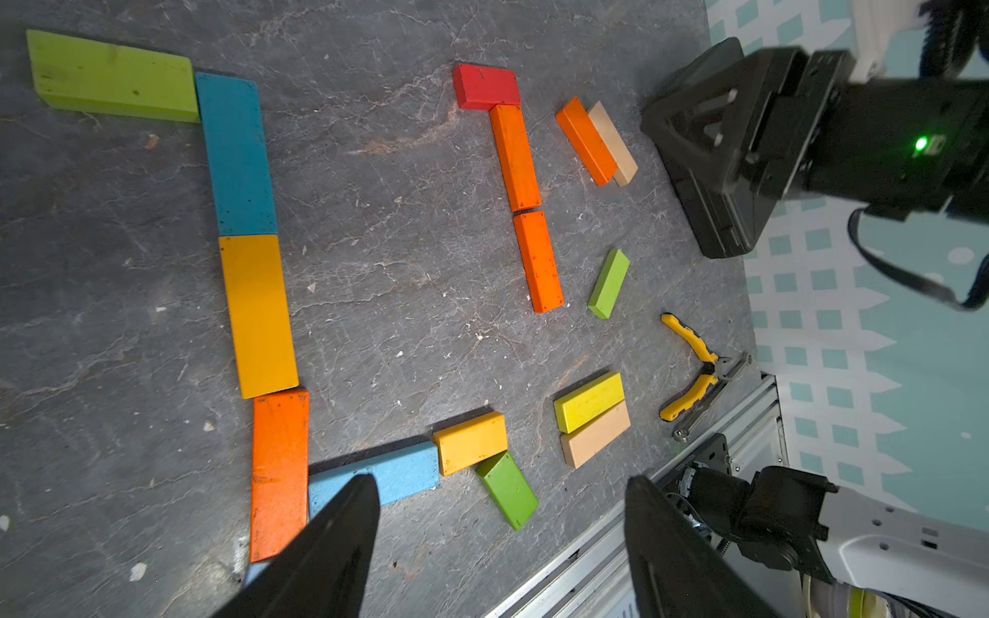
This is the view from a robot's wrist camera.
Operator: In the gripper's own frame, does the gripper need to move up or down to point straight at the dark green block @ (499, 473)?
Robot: down
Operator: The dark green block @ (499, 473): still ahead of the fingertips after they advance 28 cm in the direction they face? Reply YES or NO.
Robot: NO
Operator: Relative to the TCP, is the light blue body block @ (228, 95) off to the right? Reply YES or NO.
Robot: NO
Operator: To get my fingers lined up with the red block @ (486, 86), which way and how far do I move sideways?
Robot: left by 1.1 cm
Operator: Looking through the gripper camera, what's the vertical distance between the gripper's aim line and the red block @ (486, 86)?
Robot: up by 10.8 cm
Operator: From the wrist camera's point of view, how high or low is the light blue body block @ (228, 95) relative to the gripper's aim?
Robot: up by 9.7 cm
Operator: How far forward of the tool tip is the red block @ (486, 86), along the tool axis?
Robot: 29.1 cm
